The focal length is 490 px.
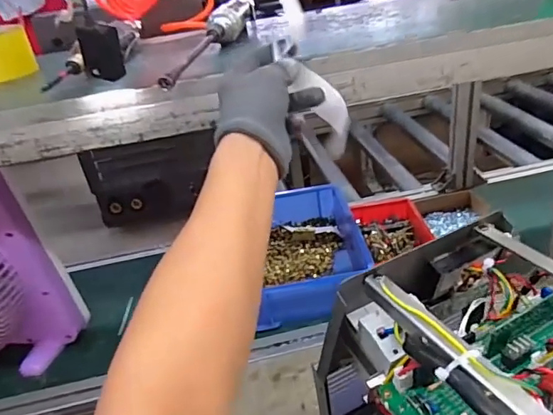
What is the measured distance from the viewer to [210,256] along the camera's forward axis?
0.302 metres

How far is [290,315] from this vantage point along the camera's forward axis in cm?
75.8

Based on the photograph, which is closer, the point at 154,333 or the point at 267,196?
the point at 154,333

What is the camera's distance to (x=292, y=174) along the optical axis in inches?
68.18

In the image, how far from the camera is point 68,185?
122.4cm

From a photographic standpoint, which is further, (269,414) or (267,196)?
(269,414)

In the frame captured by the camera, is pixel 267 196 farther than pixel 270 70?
No

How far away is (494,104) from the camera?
1421mm

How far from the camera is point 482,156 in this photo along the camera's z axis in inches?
62.67

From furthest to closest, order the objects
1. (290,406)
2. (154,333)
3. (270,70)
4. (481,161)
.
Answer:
(481,161)
(290,406)
(270,70)
(154,333)

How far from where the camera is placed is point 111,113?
54.3 centimetres

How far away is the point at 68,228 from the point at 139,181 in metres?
0.309

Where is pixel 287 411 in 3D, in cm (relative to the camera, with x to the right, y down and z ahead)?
(1.5, 26.8, 62.4)

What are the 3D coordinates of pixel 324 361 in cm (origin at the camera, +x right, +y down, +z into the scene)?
(4.3, 13.4, 41.7)

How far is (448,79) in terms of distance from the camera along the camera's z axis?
0.589 metres

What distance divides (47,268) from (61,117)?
27.3cm

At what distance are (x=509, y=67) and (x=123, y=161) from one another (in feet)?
2.500

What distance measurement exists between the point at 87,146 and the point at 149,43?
25.5 centimetres

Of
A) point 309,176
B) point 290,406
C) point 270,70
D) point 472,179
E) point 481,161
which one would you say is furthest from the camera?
point 309,176

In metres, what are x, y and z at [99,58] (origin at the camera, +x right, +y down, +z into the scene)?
(-0.170, -0.144, 0.489)

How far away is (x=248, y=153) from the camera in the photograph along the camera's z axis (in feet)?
1.188

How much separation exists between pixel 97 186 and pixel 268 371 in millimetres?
594

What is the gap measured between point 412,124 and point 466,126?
46.9 cm
